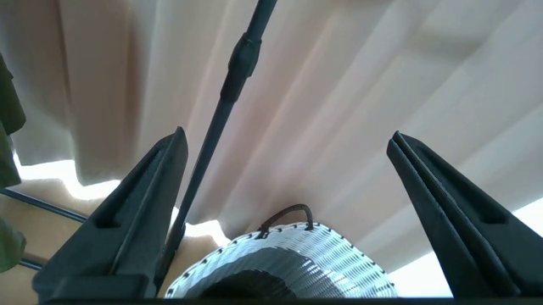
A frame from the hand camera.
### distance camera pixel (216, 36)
528 millimetres

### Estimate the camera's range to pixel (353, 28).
491 millimetres

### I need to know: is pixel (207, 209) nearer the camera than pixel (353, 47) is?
No

